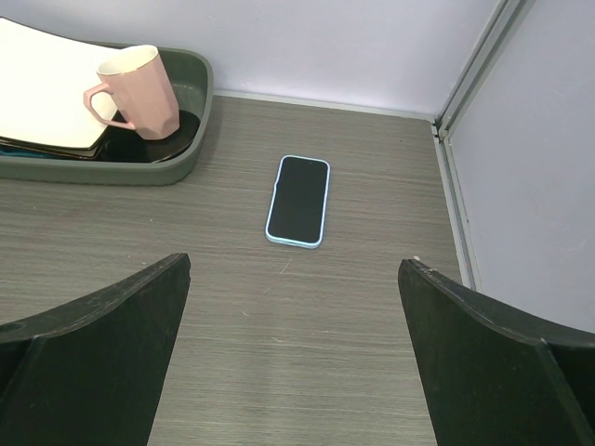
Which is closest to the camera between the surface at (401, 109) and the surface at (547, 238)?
surface at (547, 238)

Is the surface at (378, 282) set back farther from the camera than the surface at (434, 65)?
nope

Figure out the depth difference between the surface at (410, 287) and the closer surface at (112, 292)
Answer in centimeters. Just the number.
3.3

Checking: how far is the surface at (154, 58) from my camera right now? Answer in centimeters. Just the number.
46.4

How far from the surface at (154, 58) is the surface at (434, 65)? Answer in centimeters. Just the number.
43.9

